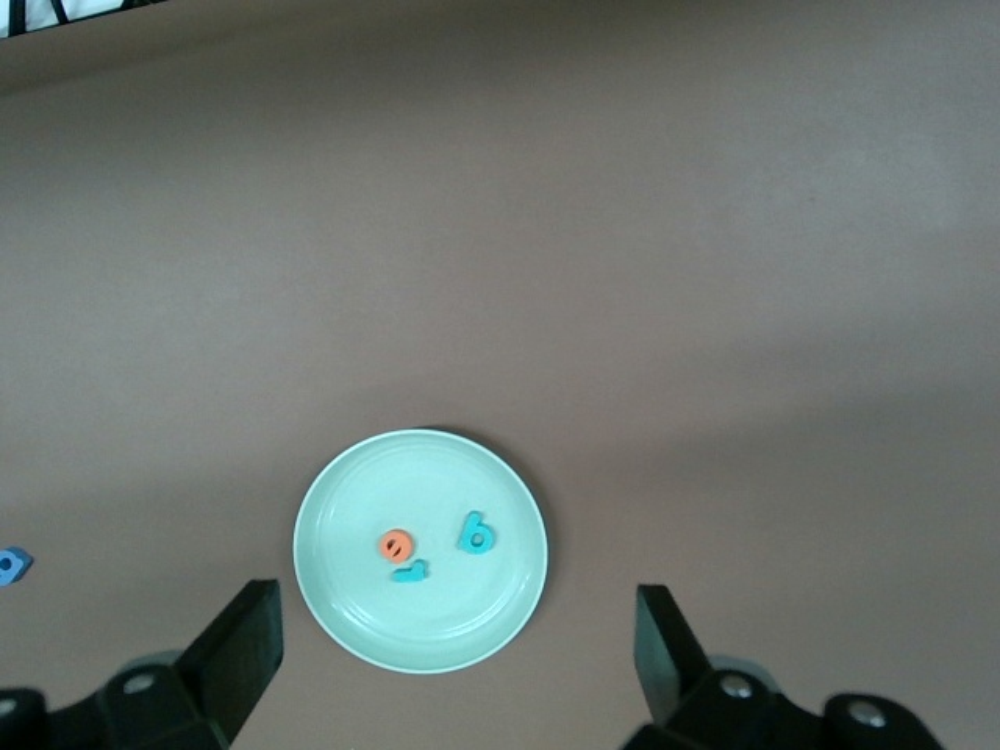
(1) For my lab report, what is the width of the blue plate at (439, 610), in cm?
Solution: 19.8 centimeters
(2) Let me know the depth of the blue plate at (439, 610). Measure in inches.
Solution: 19.6 inches
